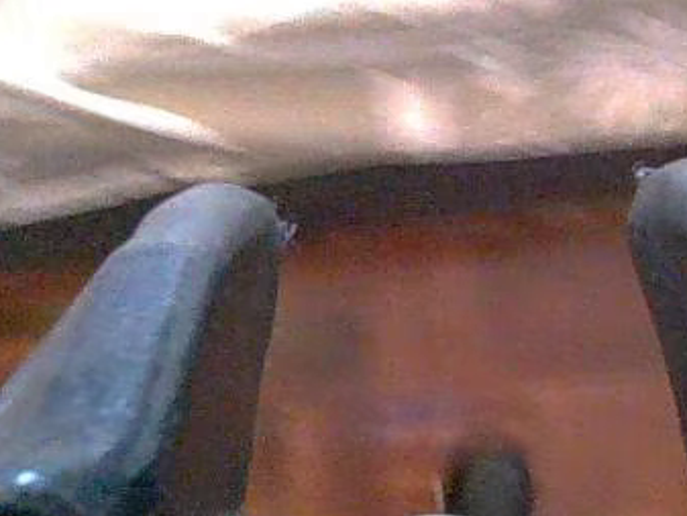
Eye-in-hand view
### Say the depth of the surface at (x=60, y=131). In cm, please.
41.2 centimeters.

### i need the depth for the surface at (x=628, y=84)
In cm, please.
41.6 centimeters.

### Can you measure the surface at (x=188, y=362) to the surface at (x=628, y=84)? In cm, please.
40.0 centimeters.

### Between the surface at (x=188, y=362) and the surface at (x=494, y=84), which is further from where the shot was taken?
The surface at (x=494, y=84).

### Tell me the distance between the camera and the surface at (x=620, y=49). In cm, please.
40.1 centimeters.

### What's the depth to the surface at (x=516, y=447)? In cm, please.
70.0 centimeters.

### How far does the surface at (x=349, y=94) lie from the point of view of this shot? In cm, please.
41.3 centimeters.

### Compute the norm of the vector from the surface at (x=349, y=94) to the surface at (x=60, y=131). In cm, please.
14.0 centimeters.

